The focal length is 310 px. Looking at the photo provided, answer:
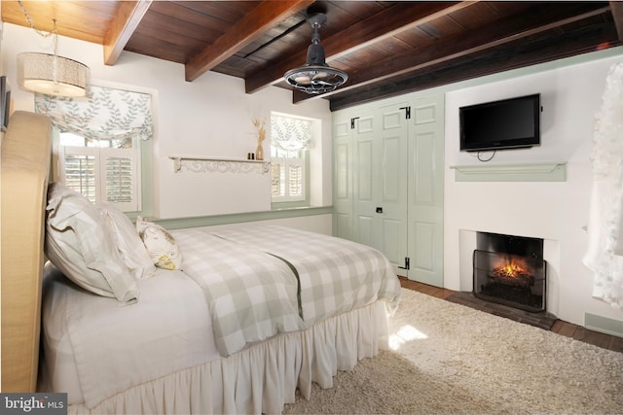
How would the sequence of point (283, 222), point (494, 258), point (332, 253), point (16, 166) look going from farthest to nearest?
point (283, 222) > point (494, 258) > point (332, 253) > point (16, 166)

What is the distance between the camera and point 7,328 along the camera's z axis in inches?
39.2

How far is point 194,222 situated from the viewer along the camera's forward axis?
3.49 metres

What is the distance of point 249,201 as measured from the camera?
3943 mm

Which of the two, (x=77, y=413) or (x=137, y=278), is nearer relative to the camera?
(x=77, y=413)

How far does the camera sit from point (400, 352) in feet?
7.38

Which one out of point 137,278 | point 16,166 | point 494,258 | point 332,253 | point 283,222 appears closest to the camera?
point 16,166

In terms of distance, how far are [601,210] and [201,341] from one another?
7.76 ft

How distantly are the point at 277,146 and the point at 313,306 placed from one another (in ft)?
9.87

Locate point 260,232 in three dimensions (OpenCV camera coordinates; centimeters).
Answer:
(-48, 24, 288)

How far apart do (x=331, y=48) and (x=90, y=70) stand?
221cm

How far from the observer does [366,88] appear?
166 inches

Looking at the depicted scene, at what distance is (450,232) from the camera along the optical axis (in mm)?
3559

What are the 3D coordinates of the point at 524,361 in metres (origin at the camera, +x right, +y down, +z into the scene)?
(1.46, 1.06, 2.12)

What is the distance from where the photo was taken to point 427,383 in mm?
1896

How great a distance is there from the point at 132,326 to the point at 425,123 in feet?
11.7

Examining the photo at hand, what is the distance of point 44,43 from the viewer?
2.62 meters

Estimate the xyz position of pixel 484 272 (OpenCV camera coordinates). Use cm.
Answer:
(186, 70, 333)

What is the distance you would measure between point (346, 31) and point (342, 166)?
88.1 inches

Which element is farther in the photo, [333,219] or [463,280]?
[333,219]

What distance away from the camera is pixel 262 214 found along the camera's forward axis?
407 centimetres

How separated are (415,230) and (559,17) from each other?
2391mm

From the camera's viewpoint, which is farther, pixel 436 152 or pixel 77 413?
pixel 436 152
